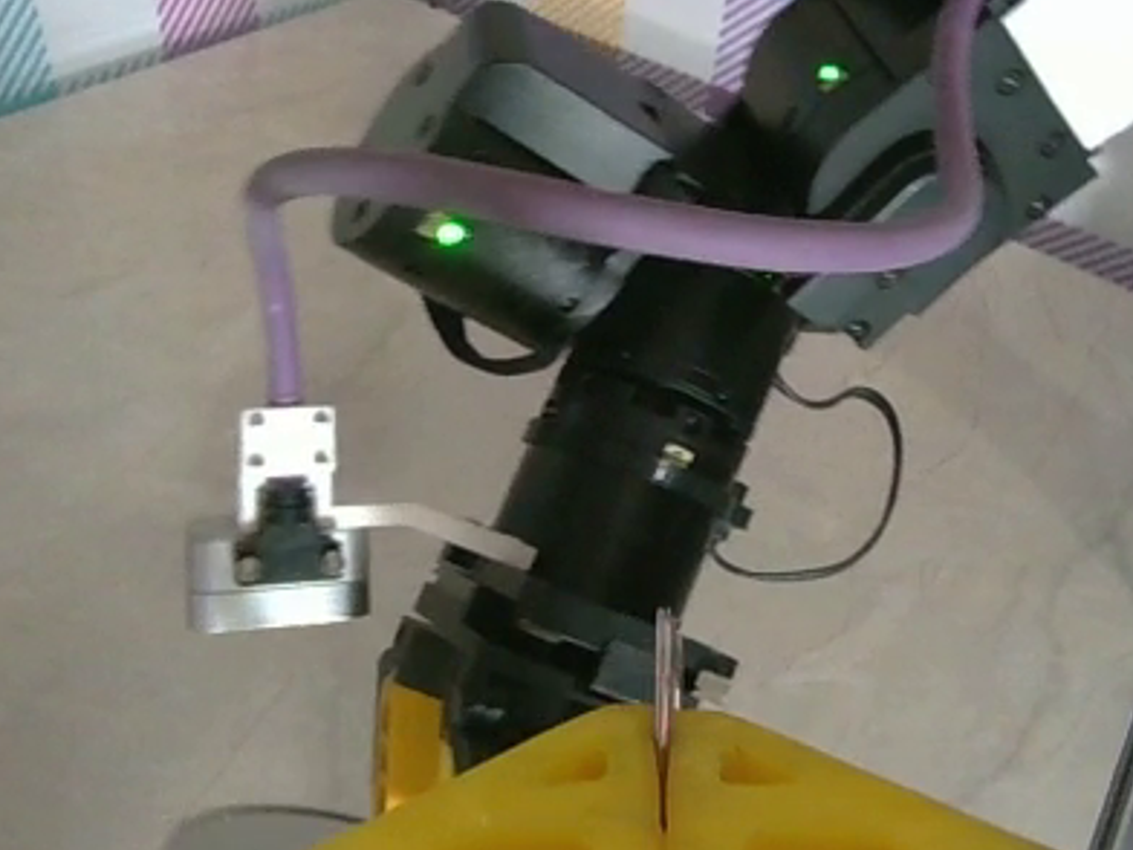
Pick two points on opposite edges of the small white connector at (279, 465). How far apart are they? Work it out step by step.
Physical size ≈ 2.1 cm
Endpoints: (241, 465), (336, 465)
Size in the image = 336 - 241 = 95 px
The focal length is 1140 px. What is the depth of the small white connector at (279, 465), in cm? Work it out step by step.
Depth = focal length × physical size / size in the image = 1140 × 2.1 / 95 = 25.2 cm
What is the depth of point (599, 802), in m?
0.075
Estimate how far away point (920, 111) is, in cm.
25.6
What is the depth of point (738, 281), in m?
0.290
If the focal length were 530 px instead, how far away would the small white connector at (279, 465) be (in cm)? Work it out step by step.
Depth = focal length × physical size / size in the image = 530 × 2.1 / 95 = 11.7 cm
